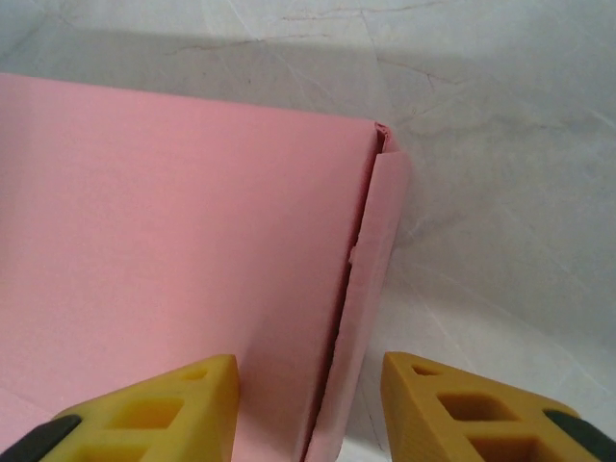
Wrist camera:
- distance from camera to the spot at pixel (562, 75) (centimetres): 10.6
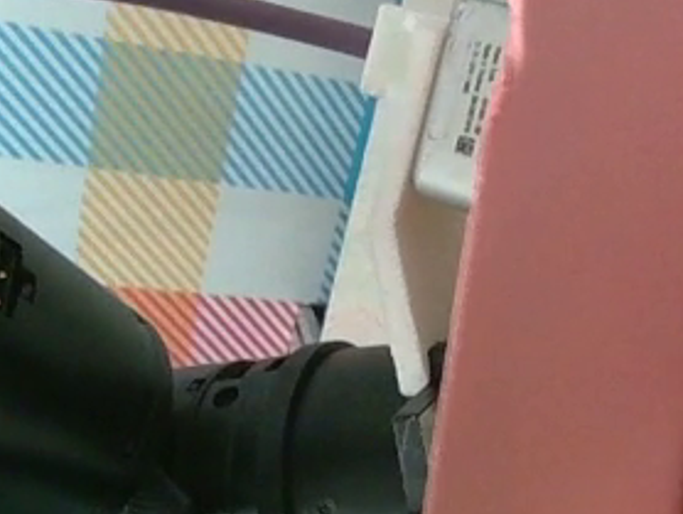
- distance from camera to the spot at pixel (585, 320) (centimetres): 10.2
